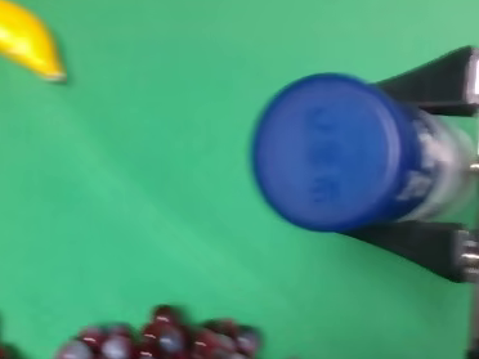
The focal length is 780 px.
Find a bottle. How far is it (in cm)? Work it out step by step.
Position in the image: (348, 157)
Opposite edges: (325, 230), (390, 99)
Size in pixels = sqrt((390 - 325)^2 + (230 - 99)^2) = 146 px
Actual size ≈ 4.6 cm
Distance from the camera = focal length * actual size / size in pixels = 780 * 4.6 / 146 = 24.6 cm
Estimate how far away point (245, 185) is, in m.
0.56
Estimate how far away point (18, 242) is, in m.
0.51
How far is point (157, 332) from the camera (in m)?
0.47
